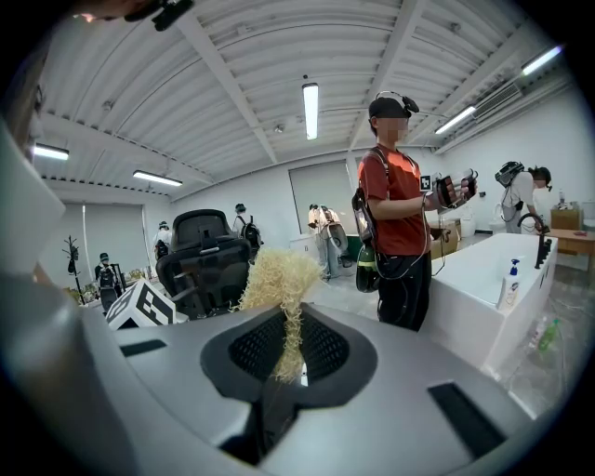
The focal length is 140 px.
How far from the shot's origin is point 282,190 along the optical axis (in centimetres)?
359.5

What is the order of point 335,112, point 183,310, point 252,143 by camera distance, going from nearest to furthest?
1. point 183,310
2. point 335,112
3. point 252,143

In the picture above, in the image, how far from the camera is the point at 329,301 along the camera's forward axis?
1.707 meters

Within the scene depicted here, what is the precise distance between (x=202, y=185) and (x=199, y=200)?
46.8cm

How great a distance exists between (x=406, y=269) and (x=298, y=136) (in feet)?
10.304

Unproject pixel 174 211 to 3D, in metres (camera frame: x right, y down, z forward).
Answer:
(-4.077, -0.782, 3.849)

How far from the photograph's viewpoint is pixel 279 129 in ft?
6.091

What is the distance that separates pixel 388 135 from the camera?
0.556 meters

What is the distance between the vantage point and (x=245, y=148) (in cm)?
270.9

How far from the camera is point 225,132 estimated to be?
6.665 feet

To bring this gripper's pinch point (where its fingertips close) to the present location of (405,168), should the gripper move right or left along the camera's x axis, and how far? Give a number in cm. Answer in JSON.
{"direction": "right", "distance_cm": 56.1}

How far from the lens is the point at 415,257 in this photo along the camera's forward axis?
534 mm

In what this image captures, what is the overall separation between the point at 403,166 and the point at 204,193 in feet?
15.379

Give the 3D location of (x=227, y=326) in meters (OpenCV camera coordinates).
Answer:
(-0.037, 0.050, 0.064)

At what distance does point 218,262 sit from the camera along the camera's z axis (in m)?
0.672

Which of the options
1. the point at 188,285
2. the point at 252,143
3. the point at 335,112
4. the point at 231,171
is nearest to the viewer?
the point at 188,285

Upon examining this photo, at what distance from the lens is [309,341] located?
88 mm

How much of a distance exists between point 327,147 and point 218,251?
142.35 inches

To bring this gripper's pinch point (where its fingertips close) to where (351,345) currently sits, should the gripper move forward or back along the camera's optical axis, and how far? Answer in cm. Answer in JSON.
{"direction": "back", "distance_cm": 4.4}

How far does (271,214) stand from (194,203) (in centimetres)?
254.8

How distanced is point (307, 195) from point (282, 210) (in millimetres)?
771

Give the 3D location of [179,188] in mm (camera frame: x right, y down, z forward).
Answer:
(-3648, -1471, 3593)

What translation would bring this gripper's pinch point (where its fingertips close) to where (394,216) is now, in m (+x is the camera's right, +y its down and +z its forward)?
(0.431, -0.132, 0.416)

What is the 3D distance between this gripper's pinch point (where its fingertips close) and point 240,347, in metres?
0.050

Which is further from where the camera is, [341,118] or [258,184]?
[258,184]

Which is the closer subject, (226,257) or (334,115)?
(226,257)
